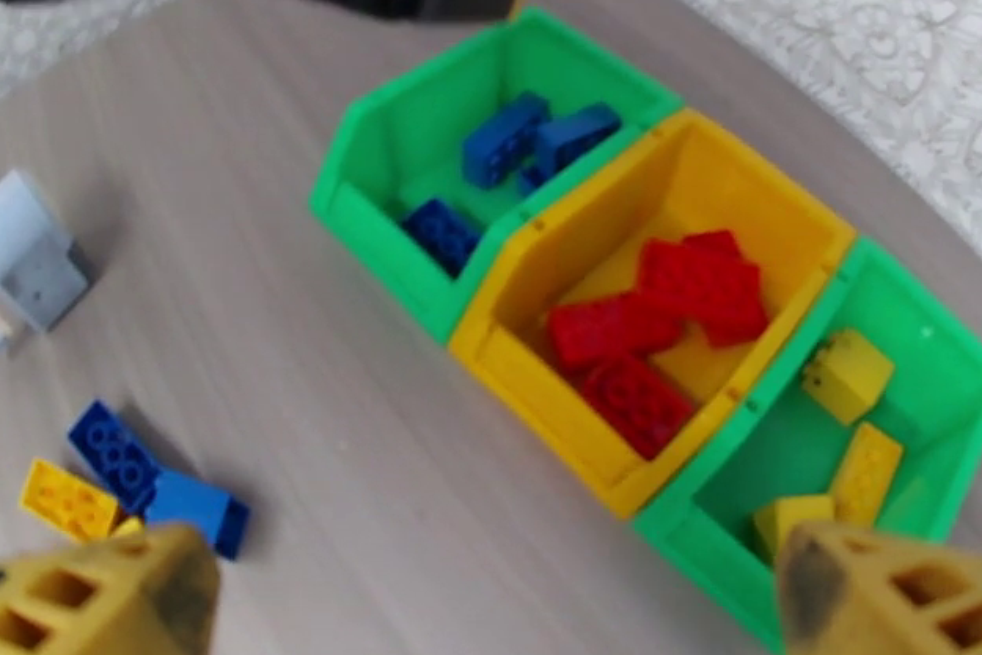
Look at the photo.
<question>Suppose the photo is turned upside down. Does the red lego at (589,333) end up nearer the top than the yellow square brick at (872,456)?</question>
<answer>no</answer>
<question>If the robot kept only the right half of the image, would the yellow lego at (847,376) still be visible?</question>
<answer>yes</answer>
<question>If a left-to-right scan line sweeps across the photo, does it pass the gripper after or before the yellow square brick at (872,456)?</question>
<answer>before</answer>
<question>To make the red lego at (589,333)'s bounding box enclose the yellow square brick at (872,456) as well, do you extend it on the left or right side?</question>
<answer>right</answer>
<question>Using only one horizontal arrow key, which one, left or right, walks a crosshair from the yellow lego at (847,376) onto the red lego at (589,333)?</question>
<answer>left</answer>
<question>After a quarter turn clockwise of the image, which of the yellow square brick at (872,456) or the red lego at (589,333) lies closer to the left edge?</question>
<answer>the yellow square brick</answer>
